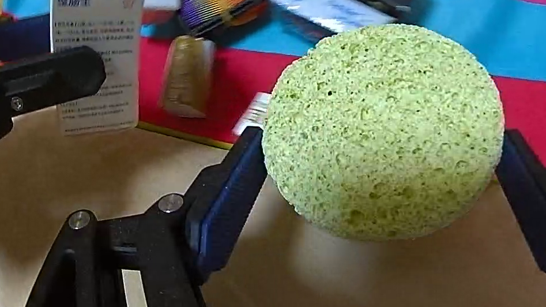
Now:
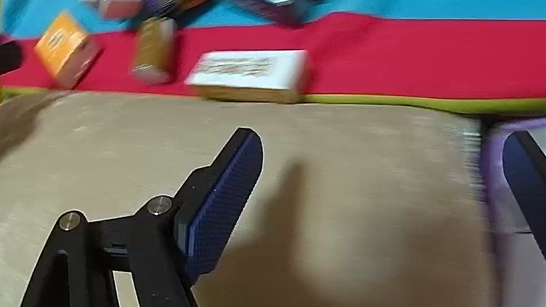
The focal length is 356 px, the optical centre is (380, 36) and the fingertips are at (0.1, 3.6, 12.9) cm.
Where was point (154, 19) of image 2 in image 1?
[190, 38]
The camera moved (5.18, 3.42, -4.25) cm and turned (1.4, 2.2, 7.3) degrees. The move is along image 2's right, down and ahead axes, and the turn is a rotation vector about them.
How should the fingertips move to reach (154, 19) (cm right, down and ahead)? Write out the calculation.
In image 1: (190, 38)
Lens distortion: too large to triangulate
Depth ≈ 23.9 cm
Right of the camera ≈ -17.7 cm
Down from the camera ≈ -1.4 cm
Offset = (right, down, depth) - fingertips = (-17.7, -1.4, 23.9) - (0.1, 3.6, 12.9) = (-17.8, -5.0, 11.0) cm
Between the fingers? no
